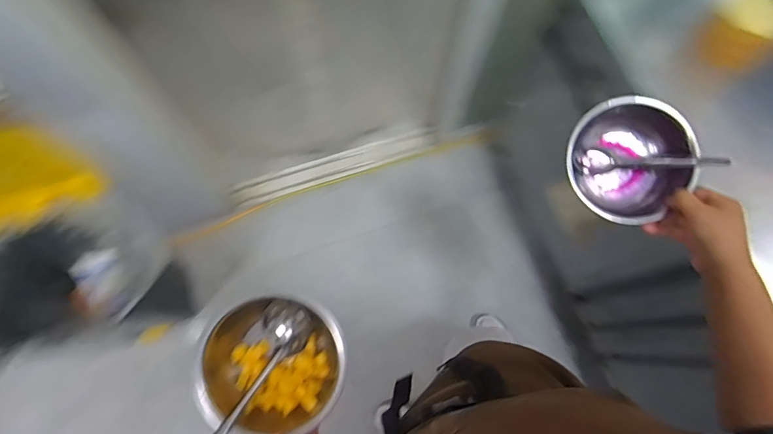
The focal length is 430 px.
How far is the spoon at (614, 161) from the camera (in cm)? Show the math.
Opposite edges: (575, 160), (731, 160)
True size across the line of sight ~ 20.5 cm
Size in the image = 731 - 575 = 156 px
Distance = focal length * true size / size in the image = 430 * 20.5 / 156 = 56.5 cm
